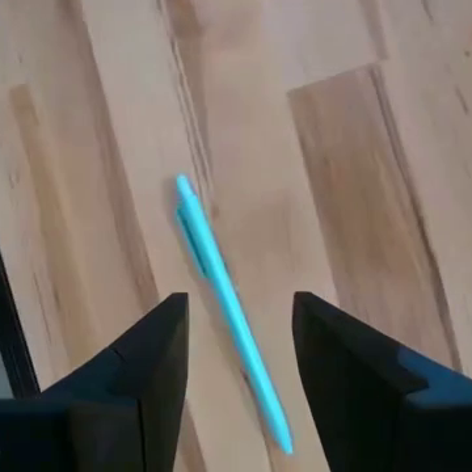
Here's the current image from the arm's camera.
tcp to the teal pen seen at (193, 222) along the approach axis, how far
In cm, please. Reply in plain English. In the pointing direction, the distance still to close between the jaws and the teal pen seen at (193, 222) is 10.2cm.
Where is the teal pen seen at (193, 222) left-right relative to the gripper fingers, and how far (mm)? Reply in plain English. Compared with the fingertips, the teal pen seen at (193, 222) sits off to the side by 17mm left.
